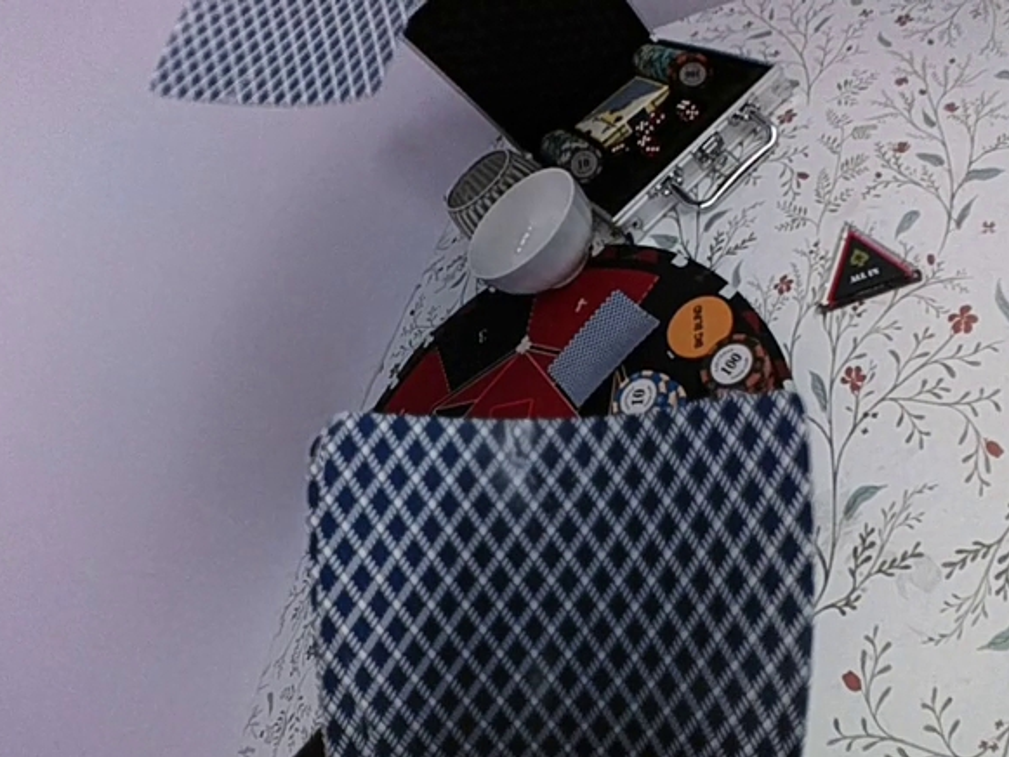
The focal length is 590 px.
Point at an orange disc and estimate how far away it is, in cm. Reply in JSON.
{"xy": [700, 325], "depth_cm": 38.4}
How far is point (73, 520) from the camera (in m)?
0.432
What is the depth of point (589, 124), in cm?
55.6
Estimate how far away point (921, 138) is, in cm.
32.8
